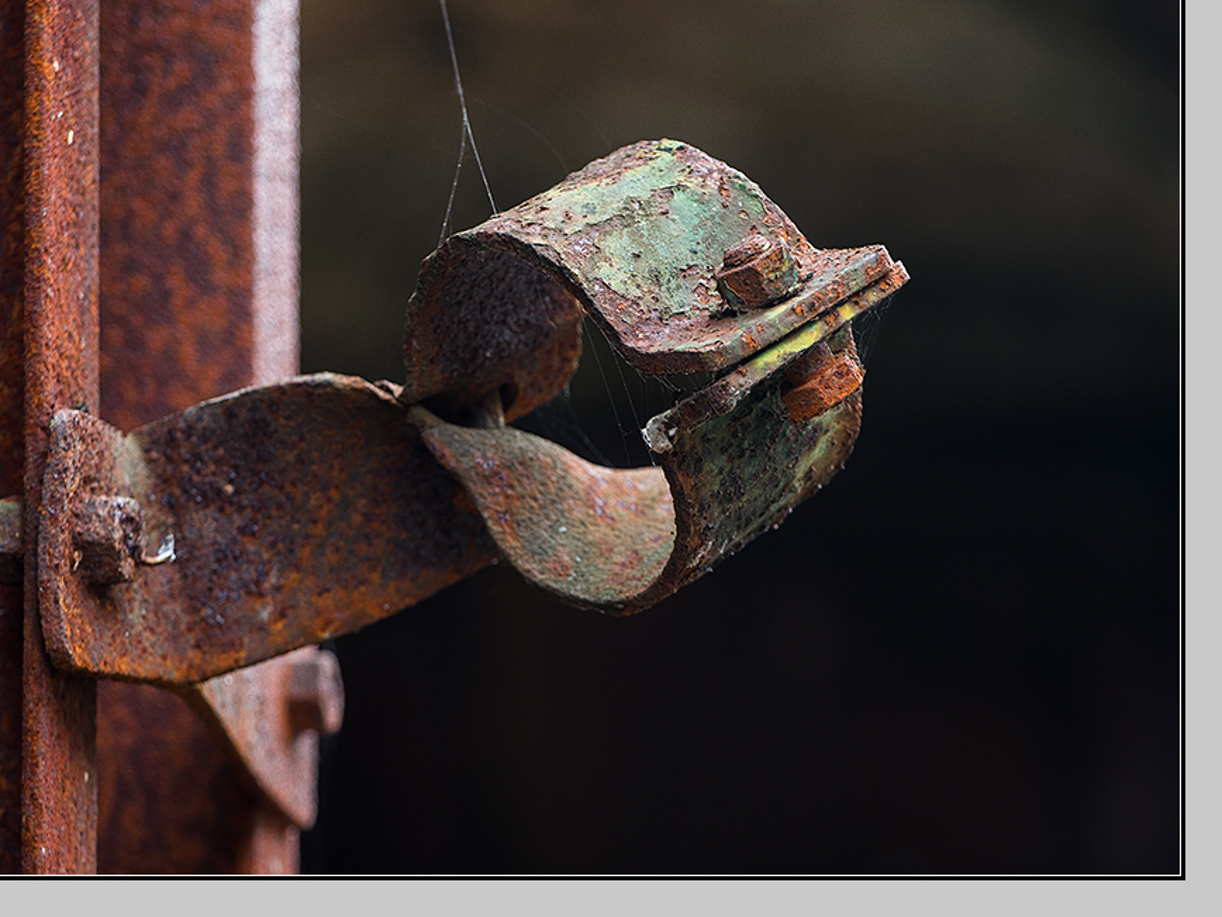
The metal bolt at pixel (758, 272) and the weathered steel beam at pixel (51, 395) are 157 mm apart.
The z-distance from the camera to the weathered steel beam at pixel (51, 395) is 444 mm.
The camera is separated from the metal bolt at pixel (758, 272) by 398 mm.
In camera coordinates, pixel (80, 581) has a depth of 439 mm.
